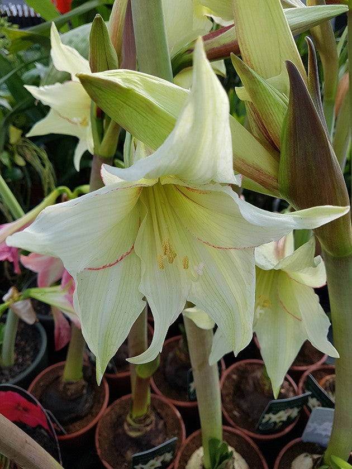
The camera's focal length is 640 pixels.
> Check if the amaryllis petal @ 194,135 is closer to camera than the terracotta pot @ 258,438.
yes
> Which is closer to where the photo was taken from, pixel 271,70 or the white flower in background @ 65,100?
pixel 271,70
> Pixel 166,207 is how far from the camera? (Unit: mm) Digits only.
502
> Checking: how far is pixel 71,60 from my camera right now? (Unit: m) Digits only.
0.586
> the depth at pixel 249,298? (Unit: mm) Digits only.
465
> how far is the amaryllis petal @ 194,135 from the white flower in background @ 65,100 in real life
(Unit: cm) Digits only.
29.5
